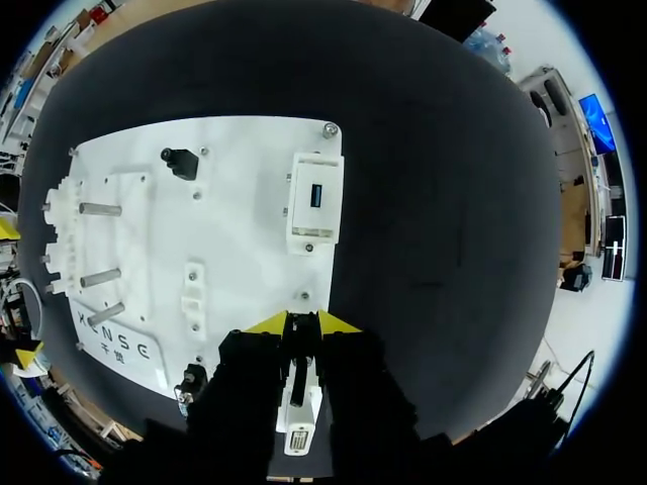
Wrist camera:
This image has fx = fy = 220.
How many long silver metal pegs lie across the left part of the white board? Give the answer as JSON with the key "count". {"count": 3}
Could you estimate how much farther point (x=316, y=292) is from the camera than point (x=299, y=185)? roughly 2.3 centimetres
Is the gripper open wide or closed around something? The gripper is closed around something.
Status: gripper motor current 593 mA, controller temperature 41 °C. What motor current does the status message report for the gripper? 593 mA
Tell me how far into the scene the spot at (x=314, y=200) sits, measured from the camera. roughly 11.3 centimetres
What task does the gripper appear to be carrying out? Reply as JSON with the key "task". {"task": "handling a cable connector over a white board"}
